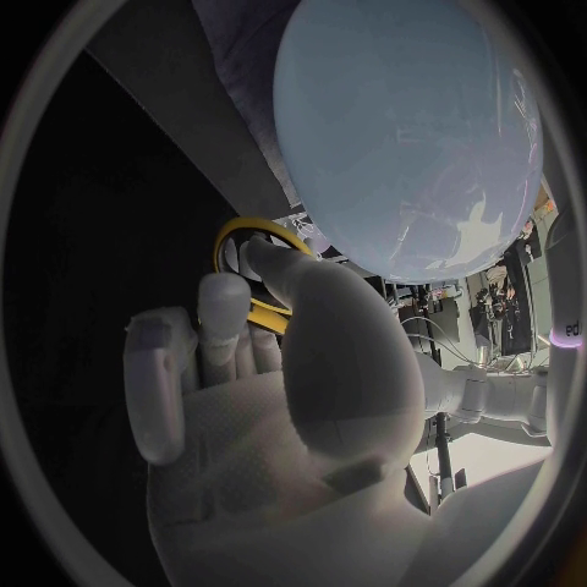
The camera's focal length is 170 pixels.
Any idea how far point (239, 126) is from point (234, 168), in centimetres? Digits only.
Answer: 5.5
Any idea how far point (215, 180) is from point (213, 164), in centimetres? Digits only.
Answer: 2.5
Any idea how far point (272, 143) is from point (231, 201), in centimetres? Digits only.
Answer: 11.3
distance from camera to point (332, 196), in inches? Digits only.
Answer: 2.9
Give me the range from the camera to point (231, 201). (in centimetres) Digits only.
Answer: 25.6
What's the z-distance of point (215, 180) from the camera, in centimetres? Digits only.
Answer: 21.4
